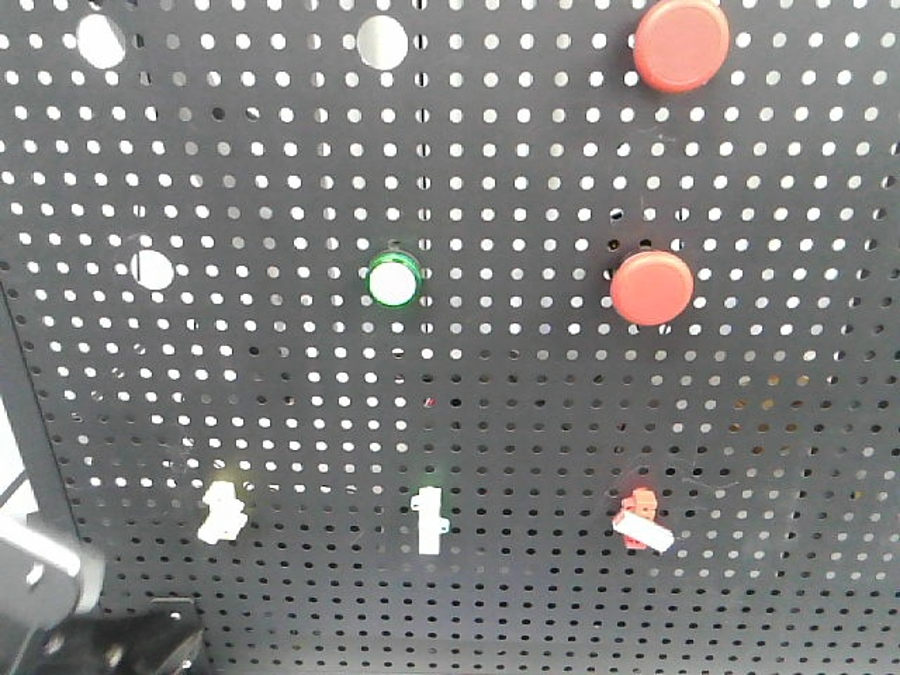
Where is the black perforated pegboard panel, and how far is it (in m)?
(362, 336), 0.375 m
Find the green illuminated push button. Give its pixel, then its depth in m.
(394, 279), 0.346 m
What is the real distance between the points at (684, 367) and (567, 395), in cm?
6.5
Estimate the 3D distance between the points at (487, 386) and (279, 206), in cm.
14.7
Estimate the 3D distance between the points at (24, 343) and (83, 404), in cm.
4.6
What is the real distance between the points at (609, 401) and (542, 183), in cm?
13.0
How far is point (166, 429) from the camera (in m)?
0.412
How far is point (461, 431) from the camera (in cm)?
40.0
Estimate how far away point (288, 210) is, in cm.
34.4
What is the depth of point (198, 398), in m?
0.397
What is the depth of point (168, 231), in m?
0.353
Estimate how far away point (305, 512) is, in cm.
43.2
